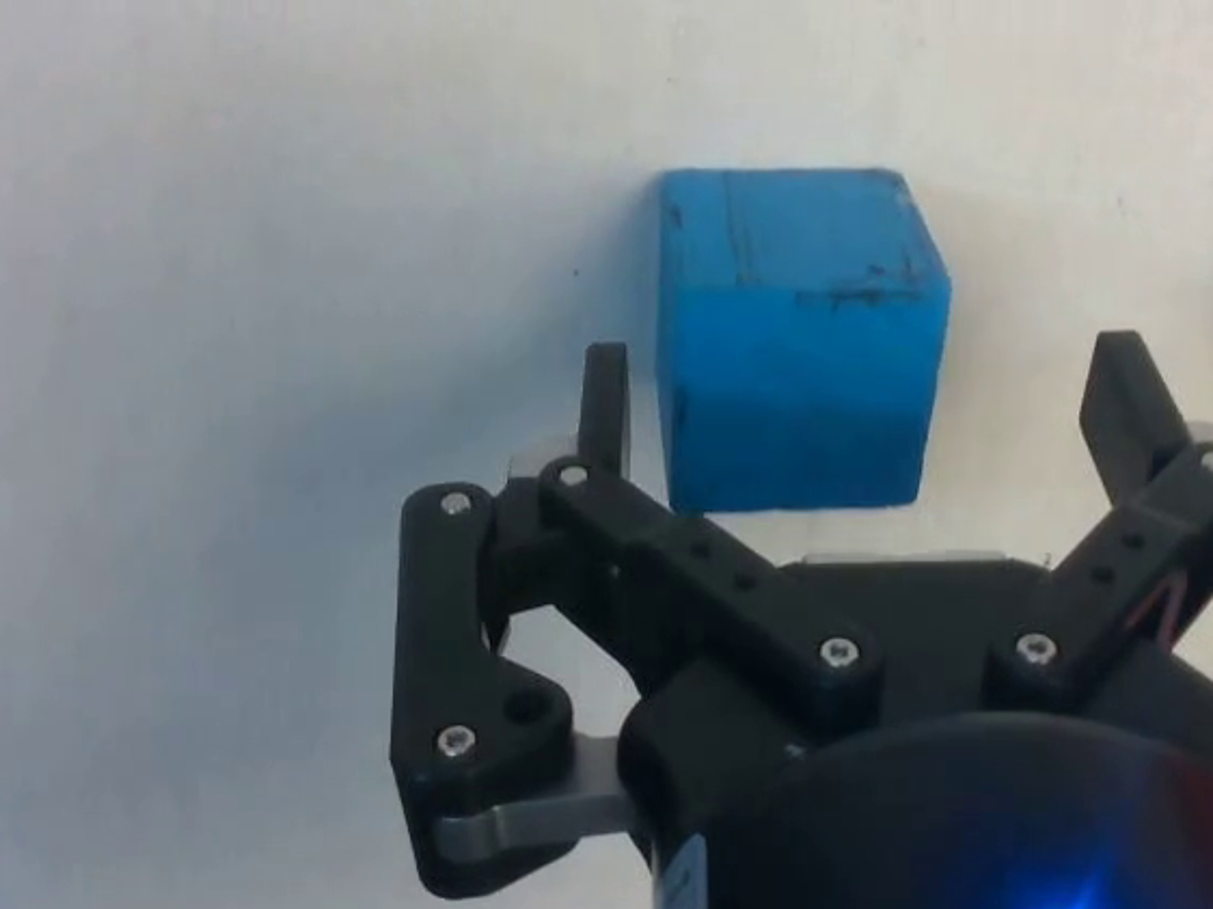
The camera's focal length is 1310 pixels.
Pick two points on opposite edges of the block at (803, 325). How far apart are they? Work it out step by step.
True span ≈ 7.2 cm
Edges: (803, 169), (803, 510)
Span in pixels = 510 − 169 = 341 px
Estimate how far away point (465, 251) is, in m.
0.283
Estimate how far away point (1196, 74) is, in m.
0.267
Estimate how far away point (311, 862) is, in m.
0.398
